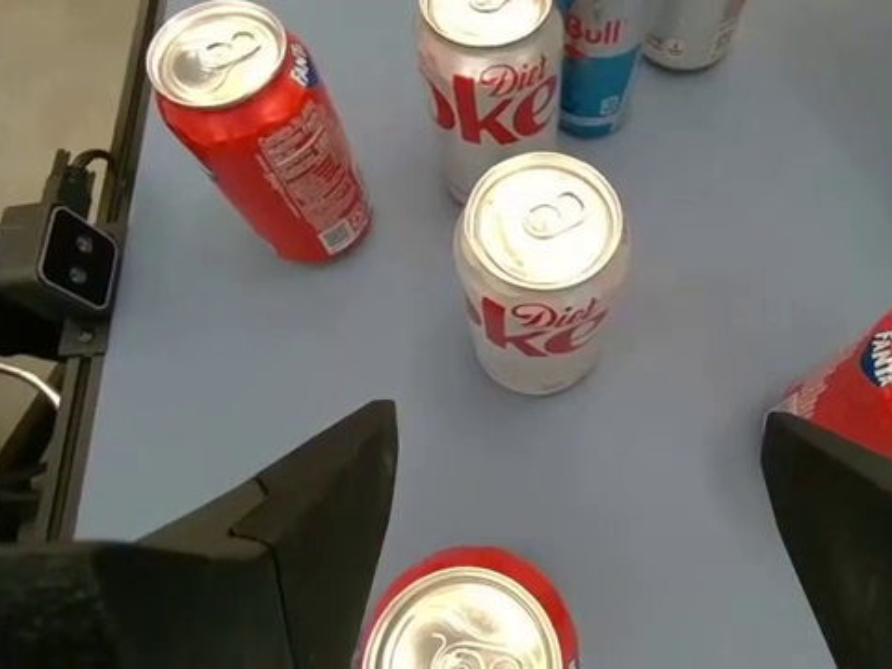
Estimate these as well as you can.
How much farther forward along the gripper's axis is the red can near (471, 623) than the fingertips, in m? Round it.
0.03 metres more.
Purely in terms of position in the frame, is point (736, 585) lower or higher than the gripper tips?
In the frame, point (736, 585) appears lower than the gripper tips.
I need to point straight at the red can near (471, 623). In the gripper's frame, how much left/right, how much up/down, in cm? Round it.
Move 3 centimetres left and 8 centimetres down.
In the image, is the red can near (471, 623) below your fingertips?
Yes.
